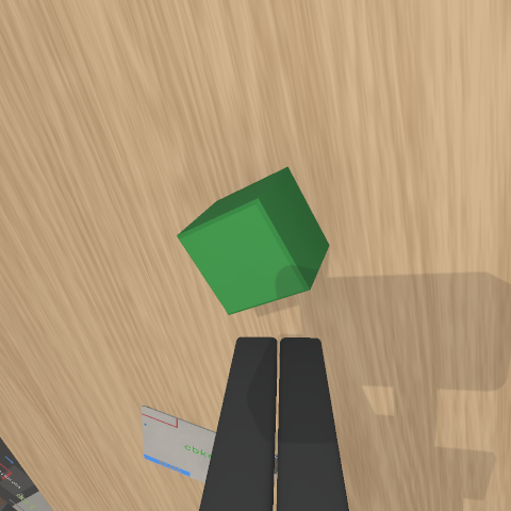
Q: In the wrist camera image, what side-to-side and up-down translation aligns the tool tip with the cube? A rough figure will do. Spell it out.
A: Left by one centimetre and up by three centimetres
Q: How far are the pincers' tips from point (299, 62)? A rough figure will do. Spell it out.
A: Nine centimetres
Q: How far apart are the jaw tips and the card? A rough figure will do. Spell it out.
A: Sixteen centimetres
